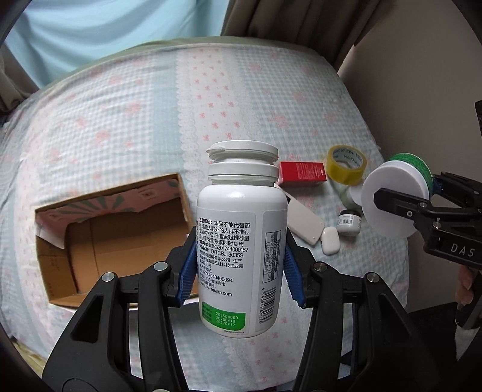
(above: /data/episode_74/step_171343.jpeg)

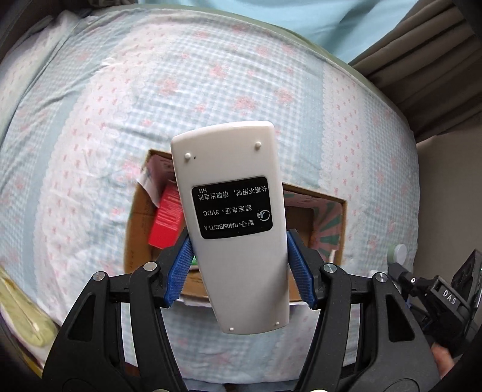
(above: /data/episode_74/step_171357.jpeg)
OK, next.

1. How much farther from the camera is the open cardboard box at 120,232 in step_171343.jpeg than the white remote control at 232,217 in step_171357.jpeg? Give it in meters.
0.186 m
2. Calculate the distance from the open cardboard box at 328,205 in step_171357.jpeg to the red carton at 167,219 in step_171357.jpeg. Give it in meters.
around 0.258 m
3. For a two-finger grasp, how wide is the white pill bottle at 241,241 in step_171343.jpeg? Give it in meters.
around 0.048 m
